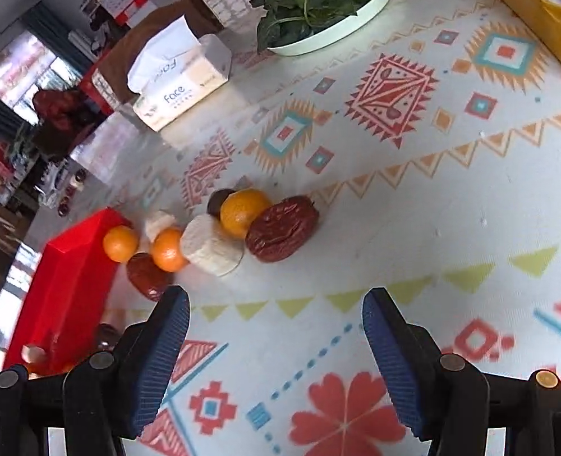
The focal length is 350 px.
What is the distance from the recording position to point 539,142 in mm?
137

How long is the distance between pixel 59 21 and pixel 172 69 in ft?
25.35

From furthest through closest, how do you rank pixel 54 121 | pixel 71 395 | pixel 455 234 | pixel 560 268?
pixel 54 121
pixel 455 234
pixel 560 268
pixel 71 395

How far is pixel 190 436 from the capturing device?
17.4 cm

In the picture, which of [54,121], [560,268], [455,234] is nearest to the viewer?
[560,268]

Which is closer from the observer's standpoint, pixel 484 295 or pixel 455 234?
pixel 484 295

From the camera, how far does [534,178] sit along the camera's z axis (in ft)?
0.43

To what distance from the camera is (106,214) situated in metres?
0.34

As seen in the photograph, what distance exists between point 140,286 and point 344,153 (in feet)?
0.58

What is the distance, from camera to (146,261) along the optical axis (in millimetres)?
254

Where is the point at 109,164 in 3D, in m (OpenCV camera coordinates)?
(-0.312, -0.111, 0.568)

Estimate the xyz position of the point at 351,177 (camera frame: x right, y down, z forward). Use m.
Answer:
(0.044, -0.031, 0.208)

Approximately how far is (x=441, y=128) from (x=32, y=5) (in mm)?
8163

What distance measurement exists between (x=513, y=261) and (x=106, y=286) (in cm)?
34.2

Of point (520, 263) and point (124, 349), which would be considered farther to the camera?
point (520, 263)

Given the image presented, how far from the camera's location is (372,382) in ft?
0.45

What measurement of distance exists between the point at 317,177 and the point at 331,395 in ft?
0.45

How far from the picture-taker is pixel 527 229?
126mm

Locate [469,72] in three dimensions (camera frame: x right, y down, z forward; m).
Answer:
(0.127, -0.101, 0.188)

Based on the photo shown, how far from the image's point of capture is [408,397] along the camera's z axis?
0.234 ft

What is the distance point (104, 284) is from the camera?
316mm

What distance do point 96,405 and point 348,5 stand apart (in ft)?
1.10

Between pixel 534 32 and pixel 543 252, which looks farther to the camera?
pixel 534 32
